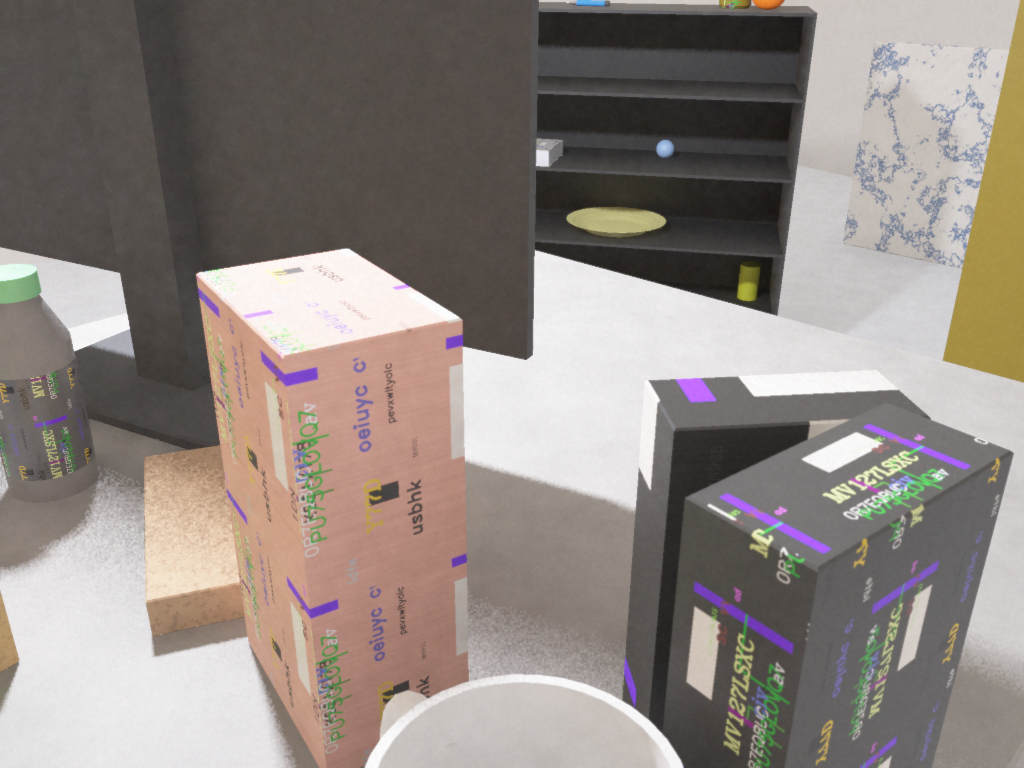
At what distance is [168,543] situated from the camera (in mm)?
482

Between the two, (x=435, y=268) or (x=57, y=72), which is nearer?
(x=435, y=268)

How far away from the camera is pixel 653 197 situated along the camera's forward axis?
88.74 inches

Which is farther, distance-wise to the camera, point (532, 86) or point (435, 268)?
point (435, 268)

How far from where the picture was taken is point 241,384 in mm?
346

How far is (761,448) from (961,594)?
7.2 centimetres

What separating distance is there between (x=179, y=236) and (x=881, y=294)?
2.50 metres

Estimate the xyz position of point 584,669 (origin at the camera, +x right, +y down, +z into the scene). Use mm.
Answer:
(33, 130, 429)

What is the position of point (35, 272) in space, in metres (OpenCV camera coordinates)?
(-0.265, -0.062, 0.523)

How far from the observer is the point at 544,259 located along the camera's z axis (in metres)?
0.99

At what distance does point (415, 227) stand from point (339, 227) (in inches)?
2.26

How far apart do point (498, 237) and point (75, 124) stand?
34.3cm

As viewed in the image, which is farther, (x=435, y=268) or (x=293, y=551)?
(x=435, y=268)

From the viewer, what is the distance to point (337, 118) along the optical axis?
21.96 inches

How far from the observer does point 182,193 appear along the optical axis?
627 millimetres

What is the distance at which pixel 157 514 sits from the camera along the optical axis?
0.51 meters

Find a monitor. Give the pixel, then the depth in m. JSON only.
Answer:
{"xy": [267, 165], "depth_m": 0.597}

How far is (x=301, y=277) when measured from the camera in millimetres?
363
